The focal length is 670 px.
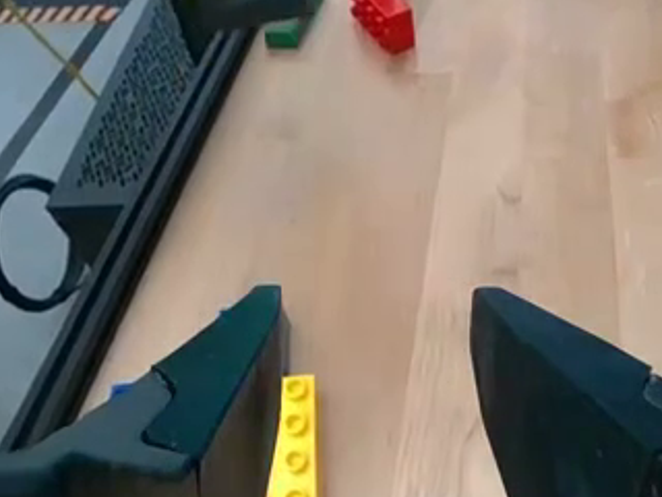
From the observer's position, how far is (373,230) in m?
0.38

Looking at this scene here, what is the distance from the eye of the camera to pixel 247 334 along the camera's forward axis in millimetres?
87

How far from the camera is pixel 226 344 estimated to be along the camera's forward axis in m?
0.08

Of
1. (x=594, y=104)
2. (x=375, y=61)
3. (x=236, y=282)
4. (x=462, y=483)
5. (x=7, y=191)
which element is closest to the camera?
(x=462, y=483)

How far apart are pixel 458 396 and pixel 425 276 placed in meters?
0.07

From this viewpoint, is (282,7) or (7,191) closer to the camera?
(282,7)

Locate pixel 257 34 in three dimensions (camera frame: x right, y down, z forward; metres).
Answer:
(-0.058, -0.167, 0.514)

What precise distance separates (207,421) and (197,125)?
1.285ft

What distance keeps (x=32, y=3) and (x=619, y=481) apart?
272.5 cm

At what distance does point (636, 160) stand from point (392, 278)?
15.5cm

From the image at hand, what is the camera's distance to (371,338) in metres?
0.33

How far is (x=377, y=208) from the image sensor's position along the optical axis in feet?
1.26

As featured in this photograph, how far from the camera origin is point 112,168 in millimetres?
849

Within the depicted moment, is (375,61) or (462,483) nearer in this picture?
(462,483)

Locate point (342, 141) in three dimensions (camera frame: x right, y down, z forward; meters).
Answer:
(0.007, -0.068, 0.424)

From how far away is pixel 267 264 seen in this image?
1.224ft

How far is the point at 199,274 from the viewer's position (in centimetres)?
37.6

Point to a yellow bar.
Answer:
(290, 454)
